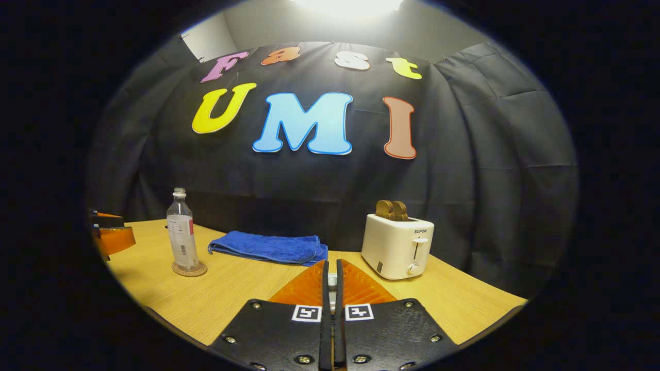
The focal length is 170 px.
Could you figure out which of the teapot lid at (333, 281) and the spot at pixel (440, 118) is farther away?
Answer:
the spot at pixel (440, 118)
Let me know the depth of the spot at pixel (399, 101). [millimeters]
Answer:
The spot at pixel (399, 101) sits about 577 mm away.
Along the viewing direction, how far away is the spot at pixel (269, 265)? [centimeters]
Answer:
I'd say 37.6 cm.
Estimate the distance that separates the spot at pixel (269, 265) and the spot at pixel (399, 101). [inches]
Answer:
approx 32.7 in
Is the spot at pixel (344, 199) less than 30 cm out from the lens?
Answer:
No
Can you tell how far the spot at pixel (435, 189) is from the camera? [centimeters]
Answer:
About 56.1 cm.
